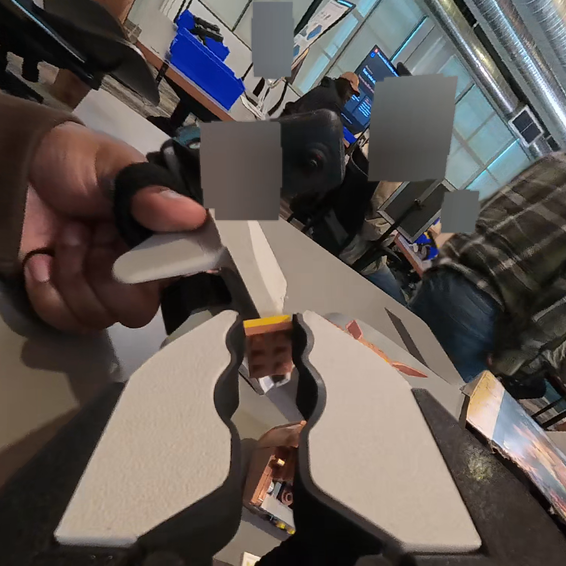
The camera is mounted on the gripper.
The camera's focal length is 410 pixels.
Operator: Of the two, the spot at (226, 400) and the spot at (81, 214), which one is farther back?
A) the spot at (226, 400) B) the spot at (81, 214)
Robot: B
Operator: Is the spot at (491, 34) nearer to the camera than the spot at (302, 294), or the other way round?
A) the spot at (302, 294) B) the spot at (491, 34)
Robot: A
Operator: Which is the closer of the two, the spot at (486, 346) or the spot at (55, 208)?
A) the spot at (55, 208) B) the spot at (486, 346)
Robot: A
Operator: In three-dimensional space, how far apart are the spot at (491, 34) and the spot at (81, 214)?
A) 1.479 m B) 6.364 m C) 3.068 m
Robot: B
